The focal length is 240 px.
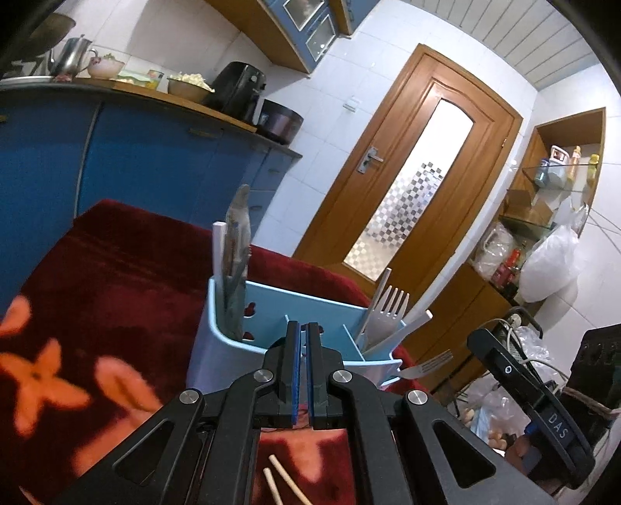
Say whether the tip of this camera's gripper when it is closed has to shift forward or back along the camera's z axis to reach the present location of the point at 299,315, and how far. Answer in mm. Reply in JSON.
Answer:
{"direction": "forward", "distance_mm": 62}

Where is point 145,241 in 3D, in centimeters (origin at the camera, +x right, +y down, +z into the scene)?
(-22.8, -3.5, 28.7)

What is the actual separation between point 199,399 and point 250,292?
0.348ft

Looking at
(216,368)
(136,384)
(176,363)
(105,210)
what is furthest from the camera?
(105,210)

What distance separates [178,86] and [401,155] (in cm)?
120.6

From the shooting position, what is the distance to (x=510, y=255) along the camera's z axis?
86.5 centimetres

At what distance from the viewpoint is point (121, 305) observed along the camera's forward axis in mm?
188

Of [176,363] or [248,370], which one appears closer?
[248,370]

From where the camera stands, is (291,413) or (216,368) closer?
(291,413)

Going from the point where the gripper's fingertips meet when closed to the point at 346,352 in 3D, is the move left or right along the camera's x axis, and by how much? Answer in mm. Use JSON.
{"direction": "right", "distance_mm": 34}

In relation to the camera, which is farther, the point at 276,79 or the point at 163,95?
the point at 276,79

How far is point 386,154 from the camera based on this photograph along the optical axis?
1250 mm

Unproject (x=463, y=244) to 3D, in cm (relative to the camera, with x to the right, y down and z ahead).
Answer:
(99.5, -13.4, 127.0)

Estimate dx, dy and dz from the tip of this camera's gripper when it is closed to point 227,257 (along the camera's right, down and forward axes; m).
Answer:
(-0.047, -0.040, 0.011)

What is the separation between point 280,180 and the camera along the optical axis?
1.402 meters

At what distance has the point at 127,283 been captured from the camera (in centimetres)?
21.3

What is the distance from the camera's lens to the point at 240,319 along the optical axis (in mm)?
160

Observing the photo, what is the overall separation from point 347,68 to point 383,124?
0.456m

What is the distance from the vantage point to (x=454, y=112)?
1.044m

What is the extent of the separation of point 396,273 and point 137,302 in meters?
1.453

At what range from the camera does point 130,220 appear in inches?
11.88

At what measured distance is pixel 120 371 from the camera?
14.8cm

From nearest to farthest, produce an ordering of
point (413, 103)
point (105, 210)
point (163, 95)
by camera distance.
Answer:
point (105, 210)
point (163, 95)
point (413, 103)

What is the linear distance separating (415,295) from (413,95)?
1.285 metres

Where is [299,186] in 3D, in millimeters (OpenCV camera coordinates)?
(-37, -492, 1438)

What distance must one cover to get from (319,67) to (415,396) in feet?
5.576

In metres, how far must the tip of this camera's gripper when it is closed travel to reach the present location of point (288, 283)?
0.274
